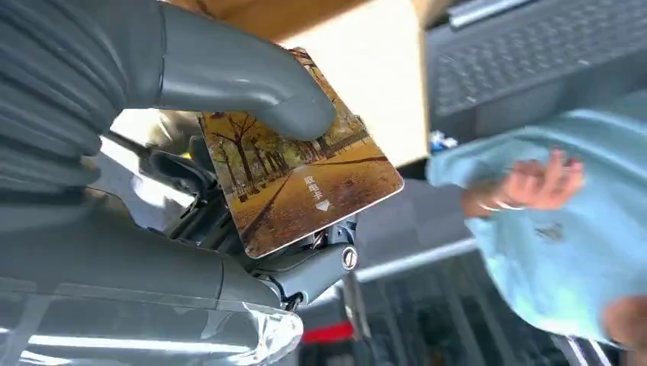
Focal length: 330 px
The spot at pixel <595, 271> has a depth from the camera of 53.8 cm.
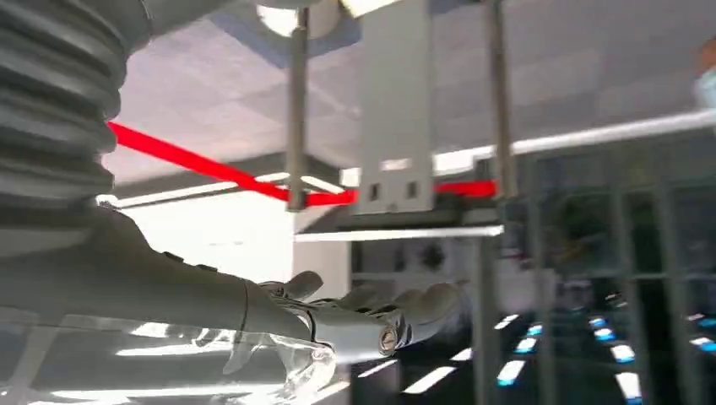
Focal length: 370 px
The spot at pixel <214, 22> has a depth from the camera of 165.3 cm.
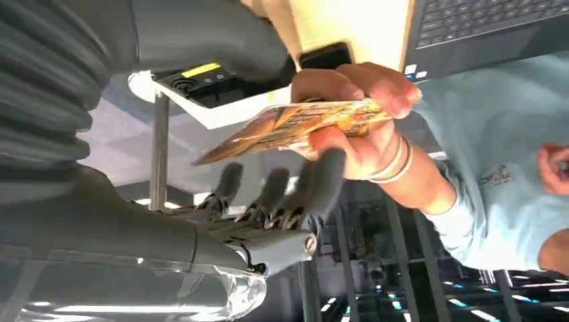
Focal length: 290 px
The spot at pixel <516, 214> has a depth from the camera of 54.5 cm.
